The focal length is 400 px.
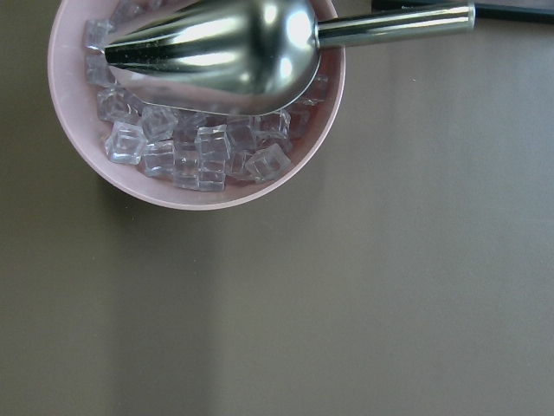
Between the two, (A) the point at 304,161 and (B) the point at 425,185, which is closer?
(A) the point at 304,161

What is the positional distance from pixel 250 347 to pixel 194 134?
193mm

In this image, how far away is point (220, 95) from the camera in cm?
27.2

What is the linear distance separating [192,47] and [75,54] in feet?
0.306

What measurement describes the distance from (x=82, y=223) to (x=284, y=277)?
187mm

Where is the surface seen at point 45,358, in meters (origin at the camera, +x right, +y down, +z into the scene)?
(-0.207, 0.135, 0.354)

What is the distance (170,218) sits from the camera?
36.1cm

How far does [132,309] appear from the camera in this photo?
35.8 centimetres

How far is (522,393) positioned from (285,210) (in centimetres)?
27.4

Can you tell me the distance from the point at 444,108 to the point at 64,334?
1.310 ft

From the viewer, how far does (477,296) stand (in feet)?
1.200

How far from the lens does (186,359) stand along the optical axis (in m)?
0.358

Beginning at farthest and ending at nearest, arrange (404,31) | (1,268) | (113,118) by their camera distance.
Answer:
1. (1,268)
2. (113,118)
3. (404,31)

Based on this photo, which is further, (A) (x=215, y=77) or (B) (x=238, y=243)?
(B) (x=238, y=243)

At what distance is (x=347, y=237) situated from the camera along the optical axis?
1.195 feet

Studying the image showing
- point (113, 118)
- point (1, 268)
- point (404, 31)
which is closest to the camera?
point (404, 31)

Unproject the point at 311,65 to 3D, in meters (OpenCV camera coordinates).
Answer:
(0.022, -0.093, 0.264)

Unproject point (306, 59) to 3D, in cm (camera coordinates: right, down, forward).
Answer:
(1.9, -9.5, 25.9)

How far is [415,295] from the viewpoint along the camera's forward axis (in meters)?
0.365

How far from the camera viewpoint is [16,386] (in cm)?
35.3

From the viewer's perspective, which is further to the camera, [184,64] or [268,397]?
[268,397]

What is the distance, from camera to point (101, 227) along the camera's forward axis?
14.11 inches

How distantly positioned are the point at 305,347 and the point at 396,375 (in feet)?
0.283
